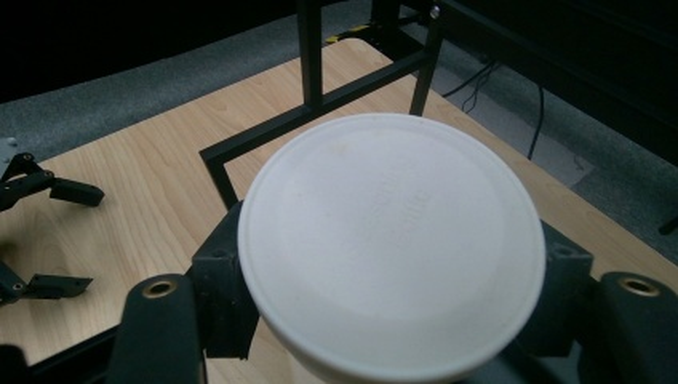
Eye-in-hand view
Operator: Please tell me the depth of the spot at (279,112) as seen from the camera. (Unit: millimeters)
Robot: 445
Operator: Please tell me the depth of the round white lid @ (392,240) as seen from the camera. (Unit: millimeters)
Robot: 72
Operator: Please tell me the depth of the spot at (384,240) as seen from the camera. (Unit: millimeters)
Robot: 72
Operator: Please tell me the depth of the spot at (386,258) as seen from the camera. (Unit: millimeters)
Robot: 70
